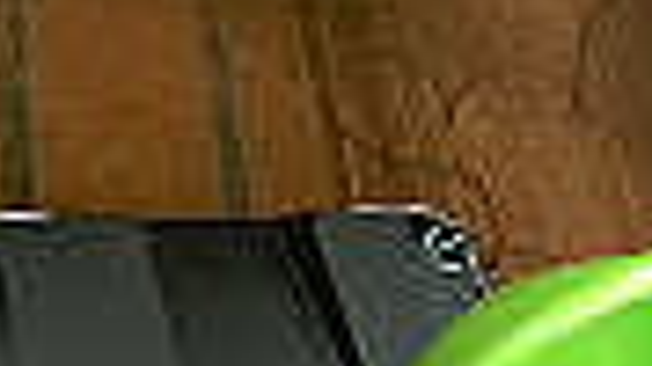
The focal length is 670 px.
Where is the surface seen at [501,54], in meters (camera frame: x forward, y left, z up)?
(1.711, -0.418, 0.305)

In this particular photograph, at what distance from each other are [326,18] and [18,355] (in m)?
0.99

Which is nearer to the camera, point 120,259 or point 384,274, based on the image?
point 120,259

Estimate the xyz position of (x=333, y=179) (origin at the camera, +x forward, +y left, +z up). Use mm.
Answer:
(1153, -10, 5)

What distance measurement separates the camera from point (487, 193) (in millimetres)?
1418

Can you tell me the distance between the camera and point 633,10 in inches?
95.21

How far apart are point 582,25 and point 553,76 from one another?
1.164ft

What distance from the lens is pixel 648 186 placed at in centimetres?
196.4

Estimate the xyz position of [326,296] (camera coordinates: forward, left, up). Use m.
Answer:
(0.683, 0.001, -0.118)

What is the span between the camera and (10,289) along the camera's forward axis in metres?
0.47

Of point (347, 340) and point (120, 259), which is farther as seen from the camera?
point (347, 340)

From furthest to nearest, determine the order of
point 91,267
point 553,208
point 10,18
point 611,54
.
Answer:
point 611,54, point 553,208, point 10,18, point 91,267

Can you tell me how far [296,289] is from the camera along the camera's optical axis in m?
0.69

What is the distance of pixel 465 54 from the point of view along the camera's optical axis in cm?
159.5

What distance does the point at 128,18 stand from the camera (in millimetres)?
1004

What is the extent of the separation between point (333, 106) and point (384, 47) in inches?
9.55

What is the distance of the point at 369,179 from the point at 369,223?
0.46 metres

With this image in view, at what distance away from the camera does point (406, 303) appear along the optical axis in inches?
28.57

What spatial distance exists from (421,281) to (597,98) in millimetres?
1405

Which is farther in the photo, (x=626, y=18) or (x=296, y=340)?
(x=626, y=18)

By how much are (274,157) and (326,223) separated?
1.275 feet

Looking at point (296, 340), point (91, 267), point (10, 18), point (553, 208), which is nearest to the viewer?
point (91, 267)

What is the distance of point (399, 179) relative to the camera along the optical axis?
1.27 m
